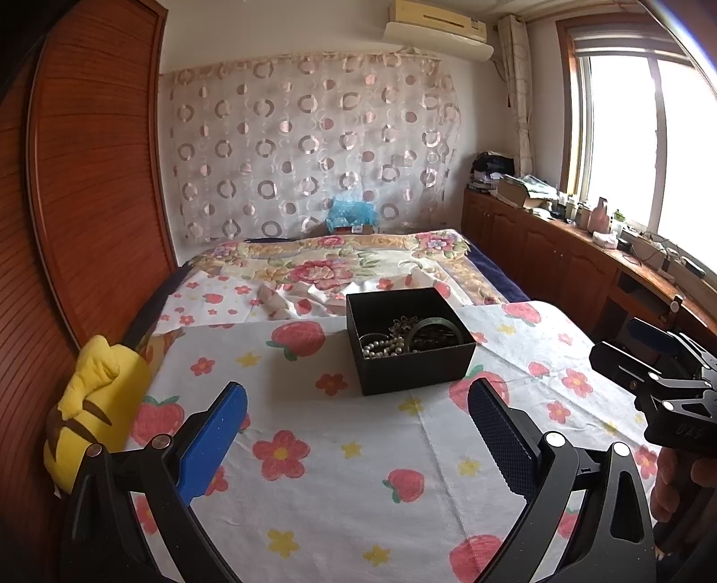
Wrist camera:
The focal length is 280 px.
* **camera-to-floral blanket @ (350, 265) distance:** 1.22 metres
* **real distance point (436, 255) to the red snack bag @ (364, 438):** no red snack bag in this image
